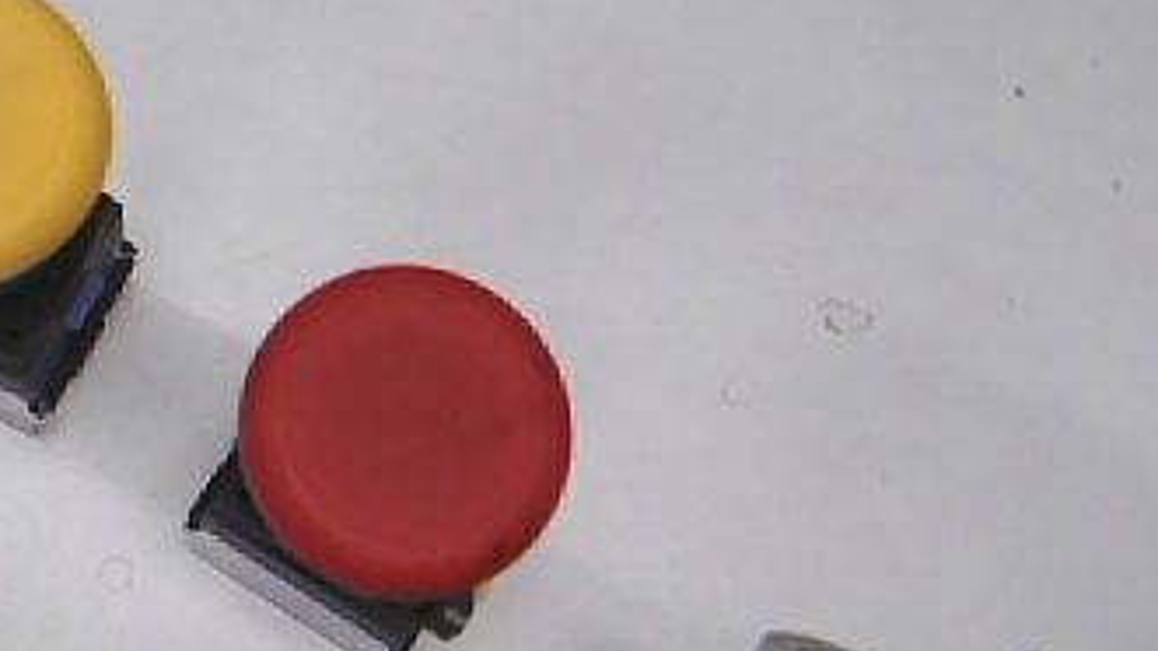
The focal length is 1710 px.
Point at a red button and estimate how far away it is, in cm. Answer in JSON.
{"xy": [404, 439], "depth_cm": 19.2}
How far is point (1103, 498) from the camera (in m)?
0.289
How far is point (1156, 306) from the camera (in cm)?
30.0
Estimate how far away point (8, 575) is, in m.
0.254
